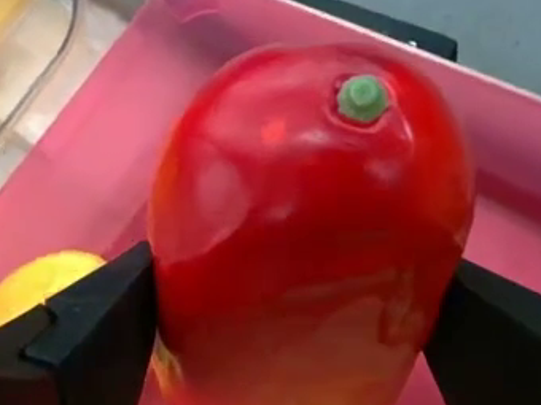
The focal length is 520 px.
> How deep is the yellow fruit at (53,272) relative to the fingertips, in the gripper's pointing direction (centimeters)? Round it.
6 cm
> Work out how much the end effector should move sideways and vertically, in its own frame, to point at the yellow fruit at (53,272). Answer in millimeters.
76 mm to the left; 42 mm down
